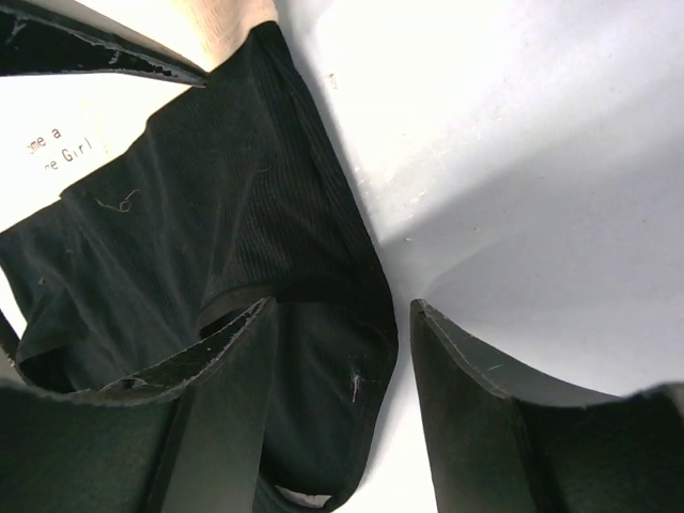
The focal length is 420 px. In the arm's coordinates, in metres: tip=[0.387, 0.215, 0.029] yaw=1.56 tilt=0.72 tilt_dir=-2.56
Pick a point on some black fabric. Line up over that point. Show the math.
Black fabric: pixel (227, 211)
Where the gripper would land: (357, 295)
Gap right in the picture ≈ -0.060 m
Gap up in the picture ≈ 0.027 m
Picture right, in the arm's axes = (cos(yaw), sin(yaw)) = (cos(1.56), sin(1.56)) = (0.011, 1.000)
Picture up, in the arm's axes = (-sin(yaw), cos(yaw)) = (-1.000, 0.011)
Move = gap right × picture right + gap up × picture up = -0.060 × (0.011, 1.000) + 0.027 × (-1.000, 0.011) = (-0.028, -0.060) m
Target = tip + move = (0.387, 0.215) + (-0.028, -0.060) = (0.359, 0.155) m
Length of the move = √((-0.028)² + (-0.060)²) = 0.066 m
Lined up already (within 0.02 m)? 0.066 ≥ 0.02, so no
